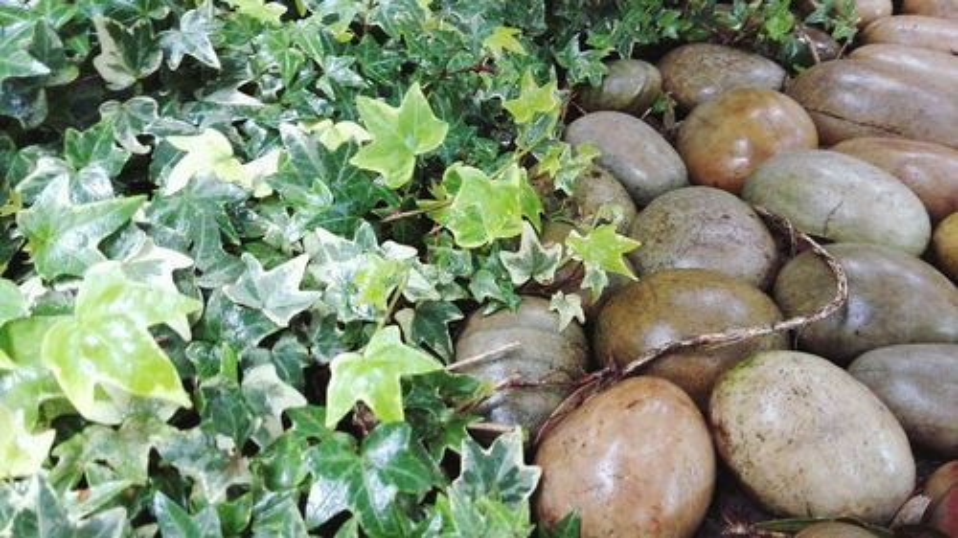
Looking at the picture, what's the actual width of the green leaf at pixel column 115, row 345? A rough figure will do.
Answer: 6 cm
What depth does the camera see the green leaf at pixel column 115, row 345 at? A rough figure will do.
Answer: 52 cm
